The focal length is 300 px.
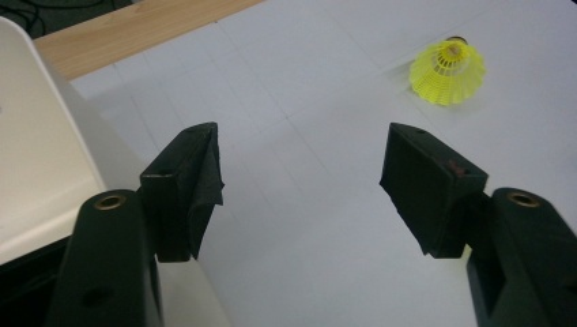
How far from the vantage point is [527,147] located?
0.946 ft

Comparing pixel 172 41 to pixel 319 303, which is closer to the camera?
pixel 319 303

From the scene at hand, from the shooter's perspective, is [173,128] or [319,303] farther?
[173,128]

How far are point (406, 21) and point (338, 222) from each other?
260mm

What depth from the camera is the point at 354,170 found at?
272 mm

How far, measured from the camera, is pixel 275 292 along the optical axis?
0.229m

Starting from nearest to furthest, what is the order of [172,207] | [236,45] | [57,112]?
[172,207] → [57,112] → [236,45]

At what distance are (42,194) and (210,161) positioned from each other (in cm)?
22.7

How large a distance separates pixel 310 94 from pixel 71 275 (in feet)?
0.895

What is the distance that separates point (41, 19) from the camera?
3.698 ft

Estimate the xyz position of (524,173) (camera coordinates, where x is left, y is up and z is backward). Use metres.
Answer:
(-0.223, -0.009, -0.277)

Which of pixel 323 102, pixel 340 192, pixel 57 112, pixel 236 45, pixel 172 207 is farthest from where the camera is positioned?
pixel 236 45

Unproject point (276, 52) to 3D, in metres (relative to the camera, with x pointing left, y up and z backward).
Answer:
(0.013, 0.122, -0.323)

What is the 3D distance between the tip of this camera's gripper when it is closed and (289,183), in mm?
159

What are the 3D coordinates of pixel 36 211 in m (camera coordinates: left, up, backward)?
(0.208, -0.039, -0.241)

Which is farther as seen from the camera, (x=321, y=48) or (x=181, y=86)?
(x=321, y=48)

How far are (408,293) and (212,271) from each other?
156mm

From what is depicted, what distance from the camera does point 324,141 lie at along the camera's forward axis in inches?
11.12

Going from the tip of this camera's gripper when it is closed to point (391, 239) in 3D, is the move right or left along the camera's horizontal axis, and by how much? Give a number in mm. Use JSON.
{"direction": "right", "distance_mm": 82}

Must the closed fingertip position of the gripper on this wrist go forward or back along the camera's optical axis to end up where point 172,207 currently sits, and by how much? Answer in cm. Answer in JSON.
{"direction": "back", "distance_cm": 3.1}

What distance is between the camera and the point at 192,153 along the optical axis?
0.285 feet

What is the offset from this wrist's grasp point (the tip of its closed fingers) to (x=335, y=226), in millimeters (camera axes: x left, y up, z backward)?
(-35, -58, -143)

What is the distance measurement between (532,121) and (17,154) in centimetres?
45.2

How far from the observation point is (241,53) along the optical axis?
0.321m

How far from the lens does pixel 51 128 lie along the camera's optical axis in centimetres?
20.2

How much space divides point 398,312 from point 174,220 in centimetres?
21.3

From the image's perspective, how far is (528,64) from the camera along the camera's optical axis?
330 millimetres
